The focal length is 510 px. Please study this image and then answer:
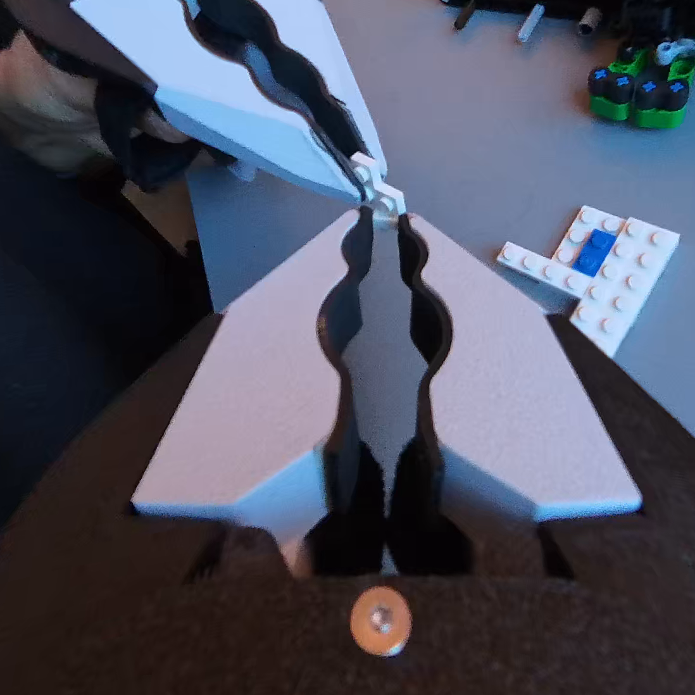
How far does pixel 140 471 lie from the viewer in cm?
7.4

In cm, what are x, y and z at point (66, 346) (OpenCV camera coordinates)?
(-11.7, -0.4, 22.7)

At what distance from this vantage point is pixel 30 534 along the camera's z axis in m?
0.069

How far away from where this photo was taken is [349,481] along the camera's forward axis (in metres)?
0.080

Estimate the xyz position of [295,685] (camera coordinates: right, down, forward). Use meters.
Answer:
(-0.004, 0.029, 0.051)

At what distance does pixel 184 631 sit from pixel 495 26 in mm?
240

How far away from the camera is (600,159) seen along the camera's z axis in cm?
17.0

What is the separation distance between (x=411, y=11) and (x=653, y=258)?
0.571ft

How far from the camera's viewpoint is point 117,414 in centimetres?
8.2

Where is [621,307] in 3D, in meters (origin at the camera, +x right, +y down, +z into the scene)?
(0.085, -0.013, 0.150)

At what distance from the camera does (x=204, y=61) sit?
0.141 meters

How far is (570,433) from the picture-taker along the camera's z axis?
0.073 m

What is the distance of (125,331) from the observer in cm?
25.2

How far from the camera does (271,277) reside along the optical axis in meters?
0.107
